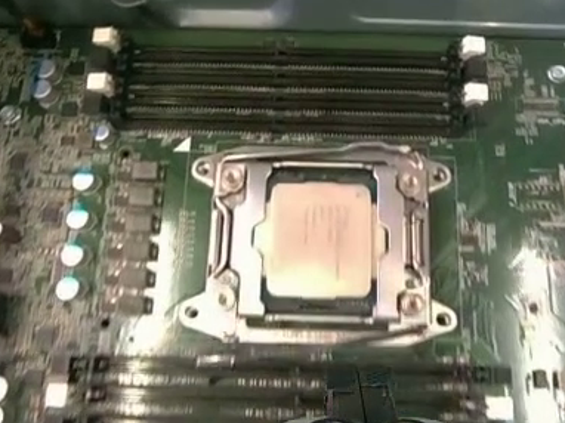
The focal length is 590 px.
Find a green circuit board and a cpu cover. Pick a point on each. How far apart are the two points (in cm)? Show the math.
Green circuit board: pixel (561, 221), depth ≈ 23.1 cm
Cpu cover: pixel (401, 234), depth ≈ 22.2 cm
Difference across the image ≈ 6.5 cm
Depth difference = 23.1 − 22.2 = 0.9 cm
Straight-line distance = √(difference across the image² + depth difference²) = √(6.5² + 0.9²) = 6.6 cm
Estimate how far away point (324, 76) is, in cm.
24.4
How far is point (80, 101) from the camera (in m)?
0.243
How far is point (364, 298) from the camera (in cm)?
21.5
